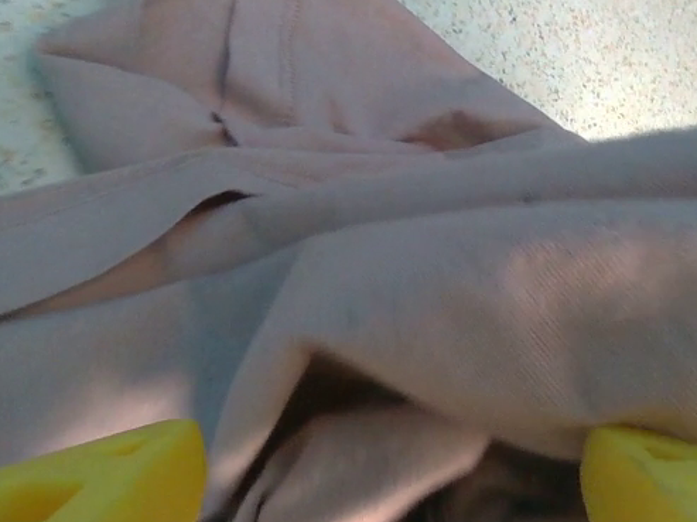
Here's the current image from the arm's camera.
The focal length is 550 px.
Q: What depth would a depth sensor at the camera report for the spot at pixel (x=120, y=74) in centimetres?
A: The camera is 17.1 centimetres from the spot at pixel (x=120, y=74).
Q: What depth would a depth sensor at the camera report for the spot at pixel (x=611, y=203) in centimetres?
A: The camera is 9.0 centimetres from the spot at pixel (x=611, y=203).
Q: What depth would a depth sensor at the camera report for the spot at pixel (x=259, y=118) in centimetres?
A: The camera is 19.5 centimetres from the spot at pixel (x=259, y=118).
